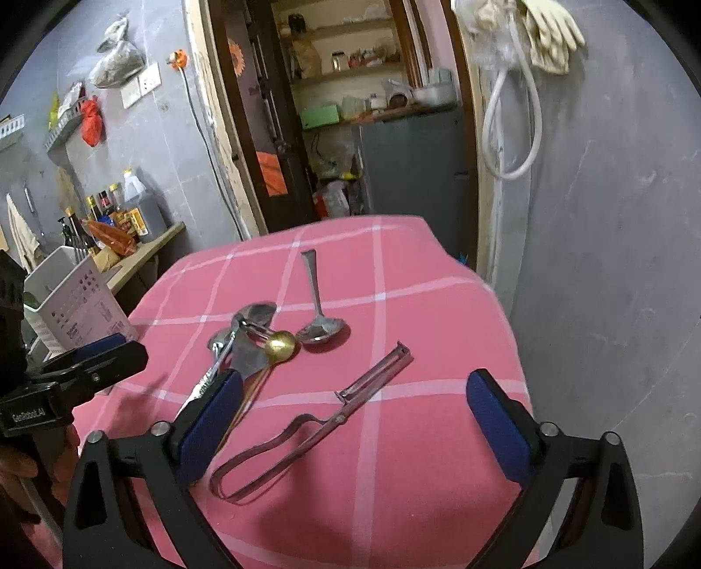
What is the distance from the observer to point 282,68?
1116 mm

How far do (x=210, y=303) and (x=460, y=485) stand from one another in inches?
12.29

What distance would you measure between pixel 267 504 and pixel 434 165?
113.2 cm

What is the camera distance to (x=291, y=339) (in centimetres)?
21.7

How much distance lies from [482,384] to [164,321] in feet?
1.20

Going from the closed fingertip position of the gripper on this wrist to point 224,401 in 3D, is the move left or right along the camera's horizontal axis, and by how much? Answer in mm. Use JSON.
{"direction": "left", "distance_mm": 49}

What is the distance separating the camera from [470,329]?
0.18 metres

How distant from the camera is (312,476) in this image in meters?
0.12

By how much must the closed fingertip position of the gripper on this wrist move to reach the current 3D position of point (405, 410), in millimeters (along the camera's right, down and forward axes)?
(30, 31, 16)

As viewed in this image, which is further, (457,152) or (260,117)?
(260,117)

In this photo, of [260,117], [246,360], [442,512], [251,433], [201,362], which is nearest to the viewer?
[442,512]

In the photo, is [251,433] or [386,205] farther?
[386,205]

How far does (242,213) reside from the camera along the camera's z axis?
2.429ft

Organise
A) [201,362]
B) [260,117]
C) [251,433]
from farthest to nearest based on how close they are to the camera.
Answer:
[260,117] > [201,362] > [251,433]

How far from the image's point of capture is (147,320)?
1.021 feet

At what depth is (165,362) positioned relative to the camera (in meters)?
0.24

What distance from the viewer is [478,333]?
0.18m

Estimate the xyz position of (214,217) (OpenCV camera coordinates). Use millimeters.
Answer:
(-423, -235, 732)

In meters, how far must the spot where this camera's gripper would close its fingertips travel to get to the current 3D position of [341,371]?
0.06

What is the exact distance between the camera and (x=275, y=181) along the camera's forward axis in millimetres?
1423

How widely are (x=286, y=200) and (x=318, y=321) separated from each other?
141.9 cm

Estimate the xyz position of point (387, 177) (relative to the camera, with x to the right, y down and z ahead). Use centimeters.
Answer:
(14.4, -46.4, 99.3)

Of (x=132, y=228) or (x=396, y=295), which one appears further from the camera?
(x=132, y=228)

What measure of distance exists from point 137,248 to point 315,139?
155.3 cm

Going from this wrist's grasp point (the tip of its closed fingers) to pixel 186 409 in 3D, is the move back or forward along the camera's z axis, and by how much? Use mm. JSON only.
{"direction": "back", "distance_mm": 56}

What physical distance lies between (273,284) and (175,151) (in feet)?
2.20

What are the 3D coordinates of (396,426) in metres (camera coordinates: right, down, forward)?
(0.026, 0.075, 0.138)
